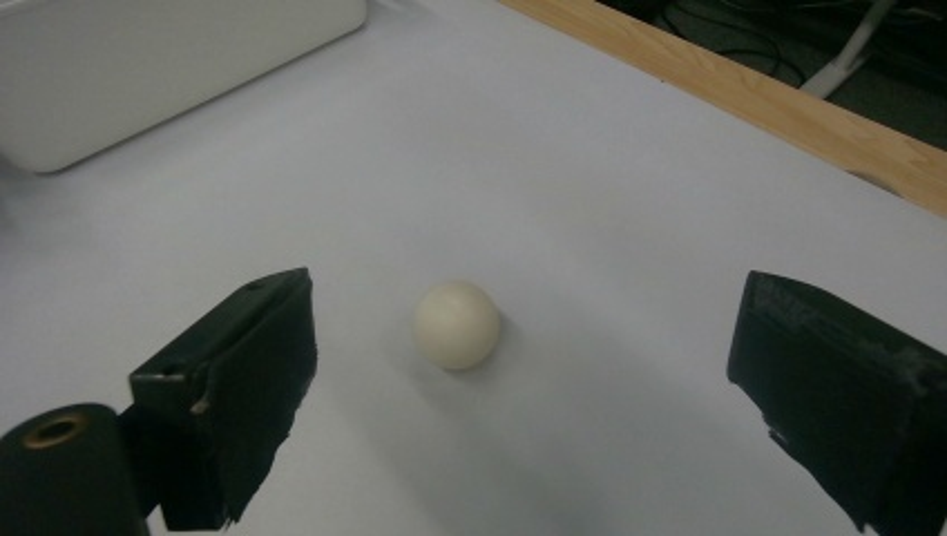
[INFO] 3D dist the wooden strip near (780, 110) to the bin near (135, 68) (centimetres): 44.8
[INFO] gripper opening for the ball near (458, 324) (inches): 1.6
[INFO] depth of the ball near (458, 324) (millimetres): 207
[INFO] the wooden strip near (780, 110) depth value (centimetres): 37.0
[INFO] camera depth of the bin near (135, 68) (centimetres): 29.2
